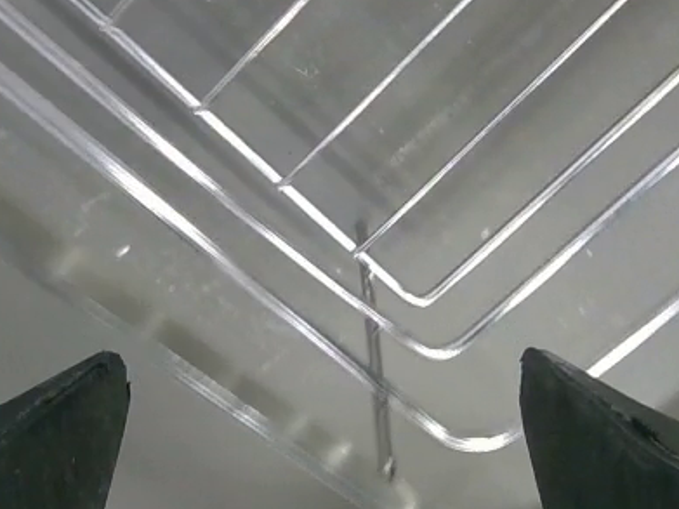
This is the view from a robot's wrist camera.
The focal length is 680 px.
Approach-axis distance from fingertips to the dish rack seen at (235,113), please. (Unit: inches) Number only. 3.4
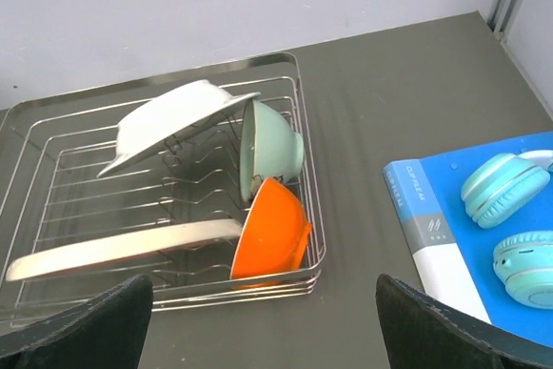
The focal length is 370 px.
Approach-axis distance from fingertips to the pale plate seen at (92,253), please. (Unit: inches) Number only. 4.6
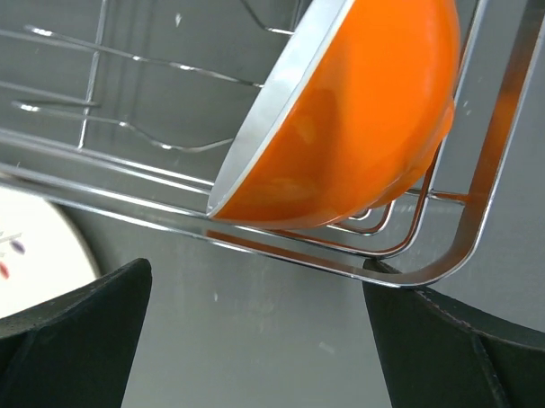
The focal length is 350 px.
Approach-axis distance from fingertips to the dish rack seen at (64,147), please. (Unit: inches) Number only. 4.3
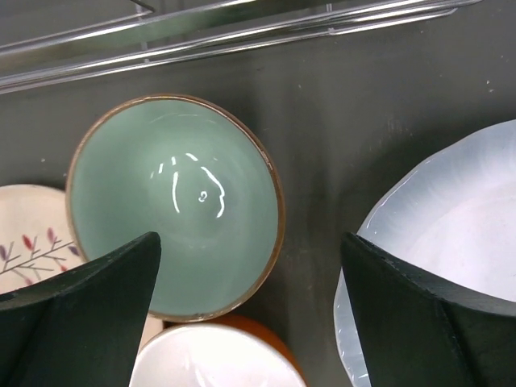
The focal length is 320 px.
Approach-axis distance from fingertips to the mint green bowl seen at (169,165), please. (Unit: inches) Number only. 2.4
